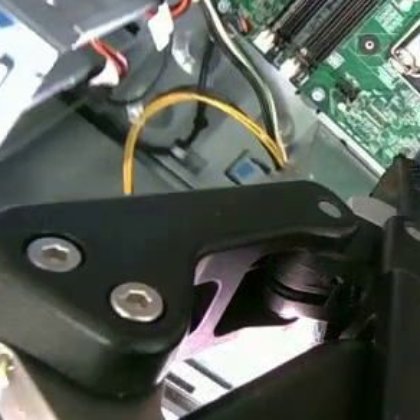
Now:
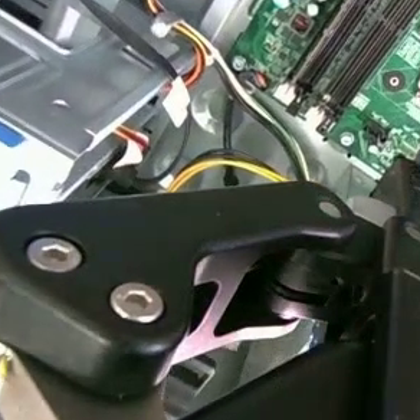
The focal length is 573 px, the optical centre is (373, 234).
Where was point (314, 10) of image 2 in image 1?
out of view
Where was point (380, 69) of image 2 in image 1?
[357, 32]
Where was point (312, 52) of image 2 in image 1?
[295, 4]
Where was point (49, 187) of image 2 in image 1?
[32, 75]
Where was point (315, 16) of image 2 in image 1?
out of view
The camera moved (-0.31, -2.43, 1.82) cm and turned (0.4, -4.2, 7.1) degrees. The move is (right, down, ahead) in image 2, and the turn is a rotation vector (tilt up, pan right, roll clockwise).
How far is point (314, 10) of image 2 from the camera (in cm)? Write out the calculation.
Match in image 1: out of view, so can't triangulate
Depth by eye ≈ 28.4 cm
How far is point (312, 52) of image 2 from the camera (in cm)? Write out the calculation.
Match in image 1: (295, 4)
Lens distortion: small
With the camera's turn undone = (295, 4) rotated by (-0.4, 4.2, -7.1) degrees = (310, 19)
Shift in y = 19 − 52 = -33 px
Pixels from centre = 19 − 234 = -215 px
Depth = (focal length × move down − pixels from centre × move ahead) ÷ shift = (573 × (-2.43) − (-215) × 1.82) ÷ (-33) = (-1392.39 − (-391.3)) ÷ (-33) = -1001.09 ÷ (-33) = 30.3 cm
